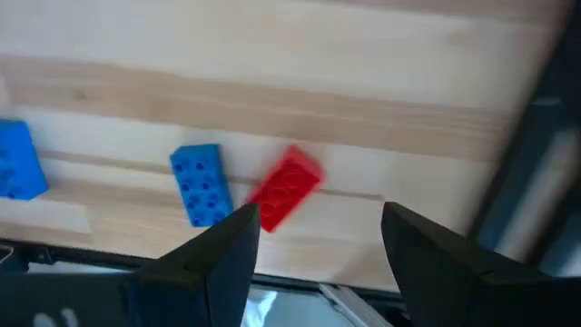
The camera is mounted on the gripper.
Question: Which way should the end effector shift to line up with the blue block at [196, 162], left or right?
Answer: left

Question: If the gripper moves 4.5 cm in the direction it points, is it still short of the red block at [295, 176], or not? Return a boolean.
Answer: true

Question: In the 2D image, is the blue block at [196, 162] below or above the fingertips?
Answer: above

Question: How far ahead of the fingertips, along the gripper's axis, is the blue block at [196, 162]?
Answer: around 10.8 cm

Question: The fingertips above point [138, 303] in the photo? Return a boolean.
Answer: true

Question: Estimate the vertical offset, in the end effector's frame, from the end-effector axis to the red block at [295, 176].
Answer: down 3.0 cm

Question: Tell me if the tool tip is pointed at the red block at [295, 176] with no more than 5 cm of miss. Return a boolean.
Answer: true

